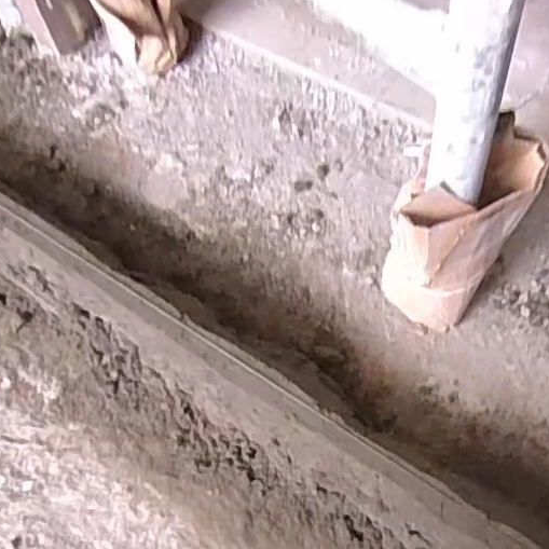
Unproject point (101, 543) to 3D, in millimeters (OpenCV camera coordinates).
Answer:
(-163, 258, 645)

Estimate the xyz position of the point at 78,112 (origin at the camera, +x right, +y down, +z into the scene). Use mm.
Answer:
(-280, -234, 978)

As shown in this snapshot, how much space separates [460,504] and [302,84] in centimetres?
63.5

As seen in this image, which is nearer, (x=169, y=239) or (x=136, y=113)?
(x=169, y=239)

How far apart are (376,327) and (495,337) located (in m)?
0.133

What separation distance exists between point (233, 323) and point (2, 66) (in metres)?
0.614

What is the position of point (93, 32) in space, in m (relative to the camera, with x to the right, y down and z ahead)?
(-0.282, -0.382, 1.065)

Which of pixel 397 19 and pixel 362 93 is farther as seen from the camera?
pixel 362 93

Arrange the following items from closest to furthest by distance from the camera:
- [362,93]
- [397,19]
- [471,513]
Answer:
[397,19], [471,513], [362,93]

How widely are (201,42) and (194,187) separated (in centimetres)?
28.4

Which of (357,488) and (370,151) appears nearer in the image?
(357,488)

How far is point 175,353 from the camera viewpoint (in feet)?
2.240

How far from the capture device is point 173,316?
0.698 meters

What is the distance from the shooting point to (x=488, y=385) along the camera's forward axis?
67.5cm

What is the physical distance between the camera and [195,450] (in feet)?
2.230

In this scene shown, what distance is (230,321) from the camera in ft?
2.466

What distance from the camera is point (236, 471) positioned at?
65.8cm

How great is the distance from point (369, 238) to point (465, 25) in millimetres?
389

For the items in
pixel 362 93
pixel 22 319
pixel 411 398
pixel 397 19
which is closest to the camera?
pixel 397 19

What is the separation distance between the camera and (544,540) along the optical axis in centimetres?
54.0

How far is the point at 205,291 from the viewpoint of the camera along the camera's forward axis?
0.783 metres

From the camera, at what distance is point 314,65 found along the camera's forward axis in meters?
0.955

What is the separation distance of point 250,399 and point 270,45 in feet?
1.921
